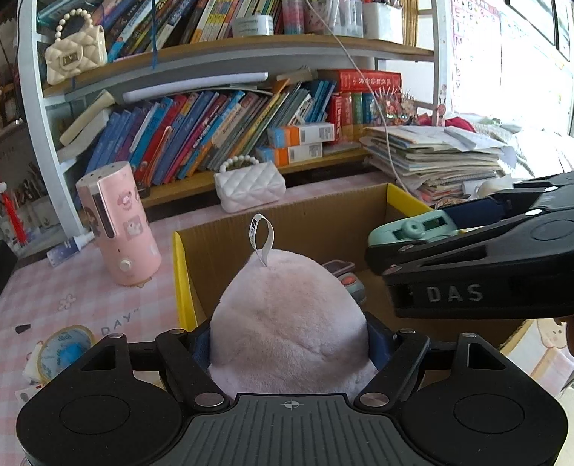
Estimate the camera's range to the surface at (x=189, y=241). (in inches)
9.9 in
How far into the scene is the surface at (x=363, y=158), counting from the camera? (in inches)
26.2 in
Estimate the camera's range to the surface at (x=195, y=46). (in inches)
16.6 in
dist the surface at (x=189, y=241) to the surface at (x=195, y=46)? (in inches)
15.8 in
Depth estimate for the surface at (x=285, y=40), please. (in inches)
18.4 in
